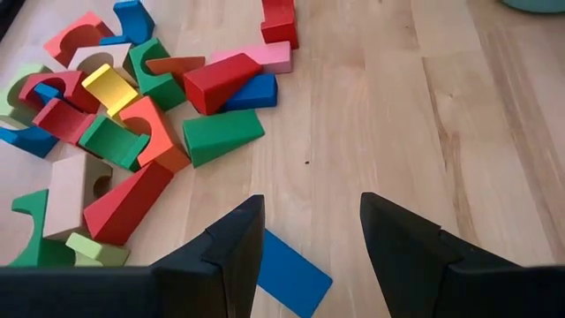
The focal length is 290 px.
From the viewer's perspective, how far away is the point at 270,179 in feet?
0.712

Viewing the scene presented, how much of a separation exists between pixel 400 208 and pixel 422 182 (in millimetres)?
122

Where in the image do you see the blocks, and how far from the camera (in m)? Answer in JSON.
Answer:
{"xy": [132, 115], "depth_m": 0.229}

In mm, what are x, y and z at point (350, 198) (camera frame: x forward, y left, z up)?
(200, -46, -26)

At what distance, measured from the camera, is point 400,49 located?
24.7 cm

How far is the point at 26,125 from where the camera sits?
0.887ft

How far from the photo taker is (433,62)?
235 mm

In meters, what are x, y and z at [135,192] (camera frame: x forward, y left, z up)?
(0.206, 0.108, -0.022)

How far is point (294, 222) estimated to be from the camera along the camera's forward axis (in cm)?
20.1

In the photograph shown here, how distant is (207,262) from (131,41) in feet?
0.956

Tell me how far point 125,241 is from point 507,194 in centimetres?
27.0

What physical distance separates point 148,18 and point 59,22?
0.144 m

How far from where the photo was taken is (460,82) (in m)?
0.223

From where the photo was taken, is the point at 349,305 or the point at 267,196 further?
the point at 267,196

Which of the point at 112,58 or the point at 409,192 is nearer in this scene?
the point at 409,192

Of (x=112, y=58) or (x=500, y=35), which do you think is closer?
(x=500, y=35)

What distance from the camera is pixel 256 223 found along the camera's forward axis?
0.090 meters

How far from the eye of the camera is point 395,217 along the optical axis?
0.082m
